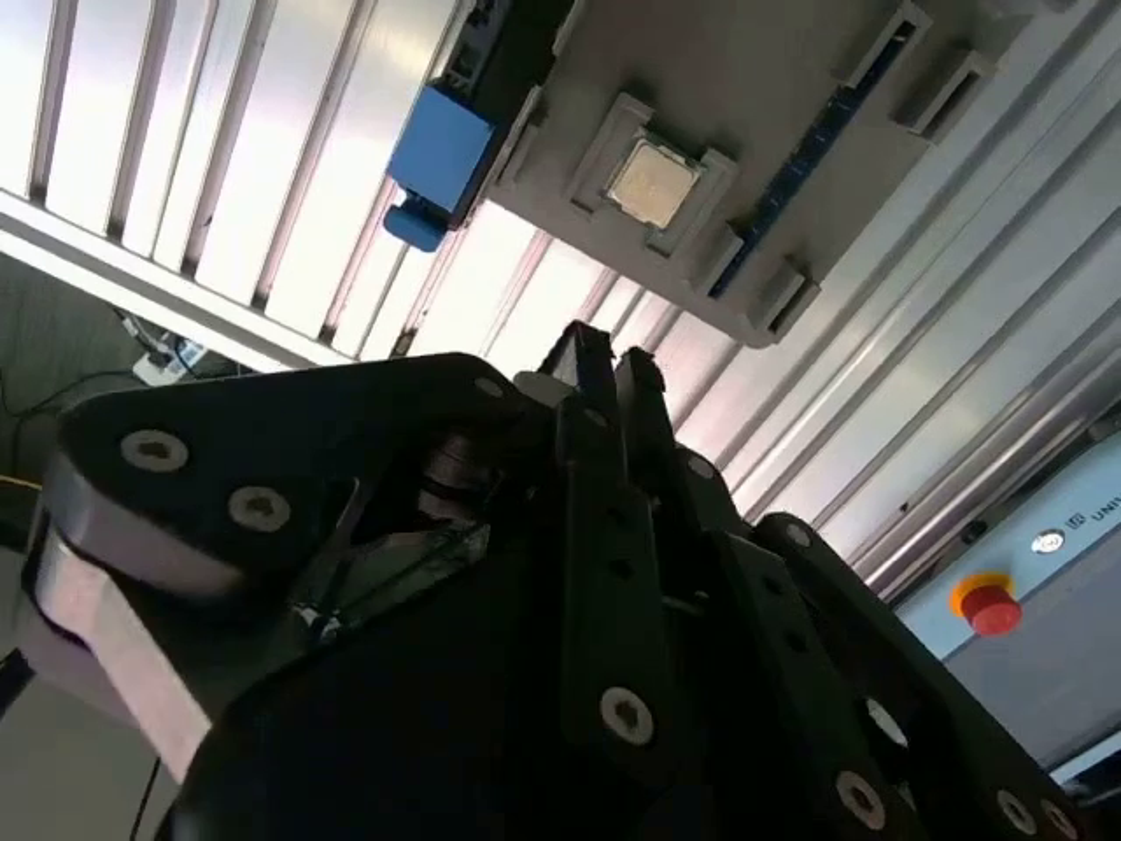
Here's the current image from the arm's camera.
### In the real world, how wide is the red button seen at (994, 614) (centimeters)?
3.0 centimeters

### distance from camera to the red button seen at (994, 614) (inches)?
15.9 inches

